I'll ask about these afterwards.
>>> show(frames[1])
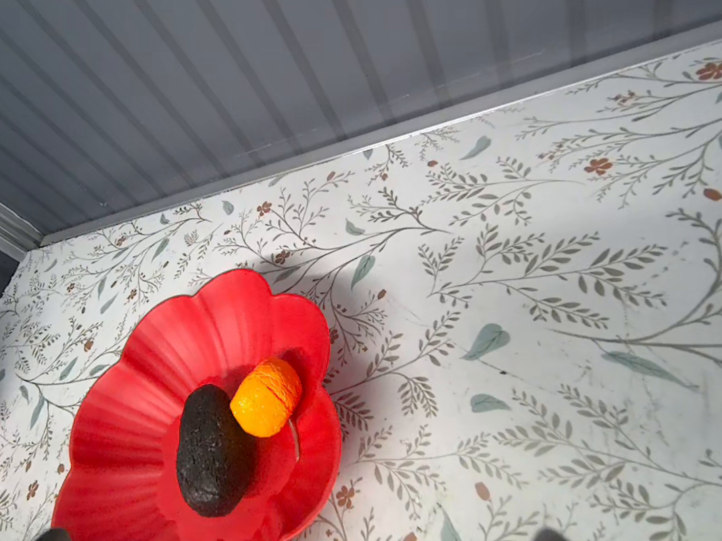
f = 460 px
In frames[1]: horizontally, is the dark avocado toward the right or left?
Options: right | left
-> left
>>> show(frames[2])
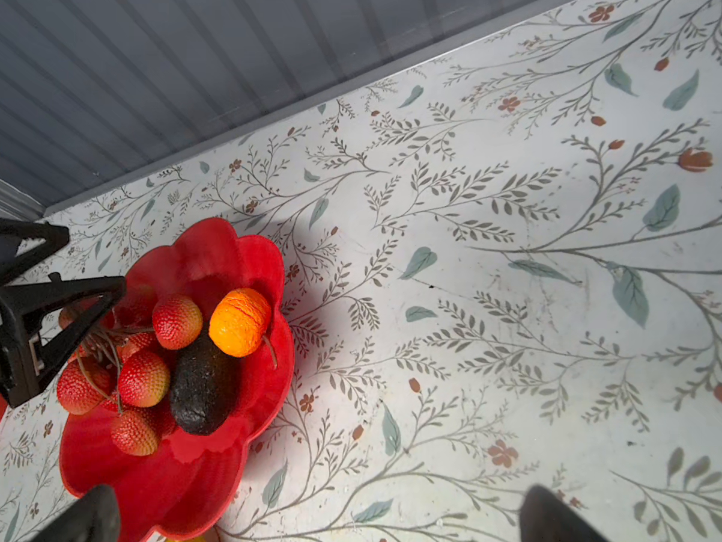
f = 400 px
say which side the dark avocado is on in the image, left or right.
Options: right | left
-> left
